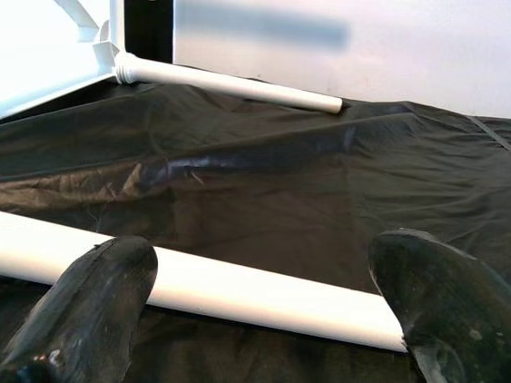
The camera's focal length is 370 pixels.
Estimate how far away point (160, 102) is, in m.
0.471
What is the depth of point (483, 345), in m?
0.061
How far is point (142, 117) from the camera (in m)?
0.418
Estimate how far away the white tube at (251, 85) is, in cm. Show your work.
Actual span ~ 33.2 cm
Edge pixels: (116, 66), (340, 99)
Apparent span = sqrt((340 - 116)**2 + (99 - 66)**2) = 226 px
Depth = focal length * actual span / apparent span = 370 * 33.2 / 226 = 54.4 cm
